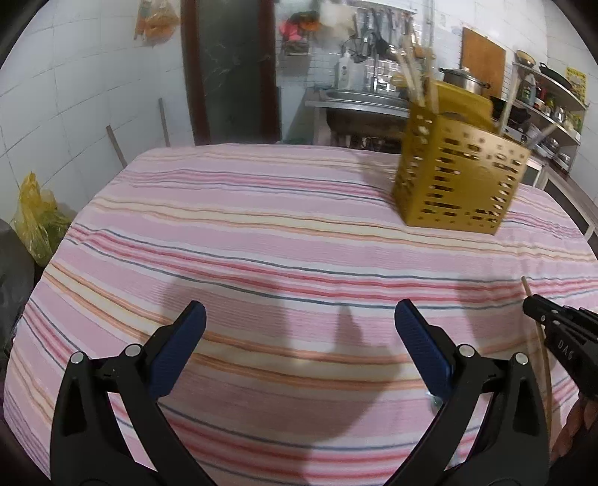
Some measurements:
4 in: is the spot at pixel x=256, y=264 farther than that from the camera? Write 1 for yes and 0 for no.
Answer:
1
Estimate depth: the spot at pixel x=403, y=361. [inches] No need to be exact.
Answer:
Its depth is about 5 in.
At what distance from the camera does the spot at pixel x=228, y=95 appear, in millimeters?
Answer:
Somewhere near 1287 mm.
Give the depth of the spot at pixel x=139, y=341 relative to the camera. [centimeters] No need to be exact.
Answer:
13 cm, roughly.
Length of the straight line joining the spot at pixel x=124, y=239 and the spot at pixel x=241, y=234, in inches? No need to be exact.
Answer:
Estimated: 6 in.
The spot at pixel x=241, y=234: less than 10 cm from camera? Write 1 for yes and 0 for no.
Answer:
0
